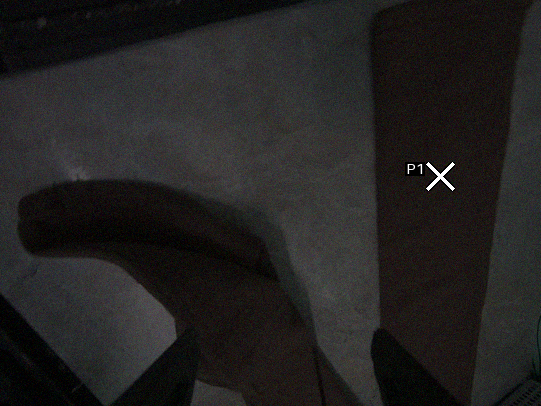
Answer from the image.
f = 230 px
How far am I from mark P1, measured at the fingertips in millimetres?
290 millimetres
